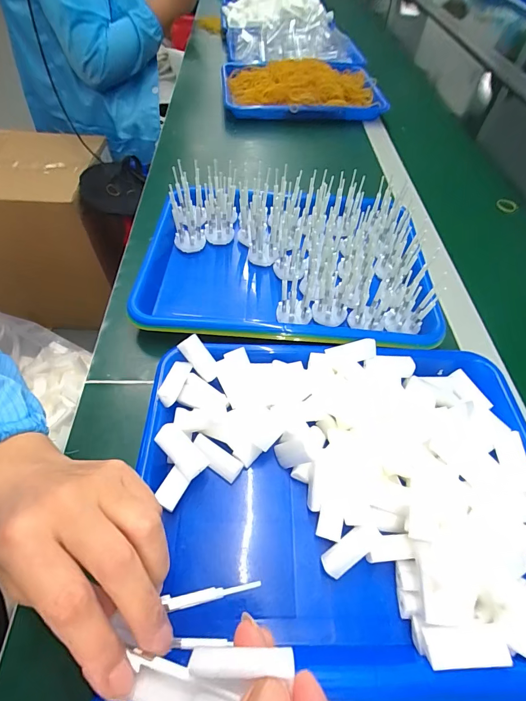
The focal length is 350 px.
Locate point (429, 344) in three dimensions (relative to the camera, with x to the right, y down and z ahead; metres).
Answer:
(0.168, -0.006, 0.353)

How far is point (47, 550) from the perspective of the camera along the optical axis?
0.165 metres

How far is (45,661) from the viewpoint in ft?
0.757

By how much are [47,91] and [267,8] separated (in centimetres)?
64.5

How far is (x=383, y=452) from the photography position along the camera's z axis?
0.934 feet

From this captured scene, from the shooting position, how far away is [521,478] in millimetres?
278

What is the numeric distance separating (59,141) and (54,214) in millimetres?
240

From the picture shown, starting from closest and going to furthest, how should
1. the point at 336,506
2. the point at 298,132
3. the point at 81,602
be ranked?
the point at 81,602, the point at 336,506, the point at 298,132

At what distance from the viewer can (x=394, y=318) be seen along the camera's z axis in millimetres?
379

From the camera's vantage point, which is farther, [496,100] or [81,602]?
[496,100]

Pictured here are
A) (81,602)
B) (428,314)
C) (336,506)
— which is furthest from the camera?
(428,314)

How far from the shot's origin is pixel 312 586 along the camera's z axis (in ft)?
0.831

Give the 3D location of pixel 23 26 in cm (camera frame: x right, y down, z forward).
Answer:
(-59.2, -80.2, 86.5)

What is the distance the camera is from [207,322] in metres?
0.348

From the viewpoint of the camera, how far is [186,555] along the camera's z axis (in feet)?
0.852

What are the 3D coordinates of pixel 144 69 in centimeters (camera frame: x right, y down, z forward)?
(-30.9, -73.4, 91.1)

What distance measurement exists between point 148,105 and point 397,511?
3.857ft

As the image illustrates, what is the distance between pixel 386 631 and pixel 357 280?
1.021ft

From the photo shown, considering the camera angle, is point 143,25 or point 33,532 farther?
point 143,25

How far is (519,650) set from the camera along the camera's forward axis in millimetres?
216

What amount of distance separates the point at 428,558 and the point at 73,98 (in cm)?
124.8

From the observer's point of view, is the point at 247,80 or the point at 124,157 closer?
the point at 247,80

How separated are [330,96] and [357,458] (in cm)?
69.1
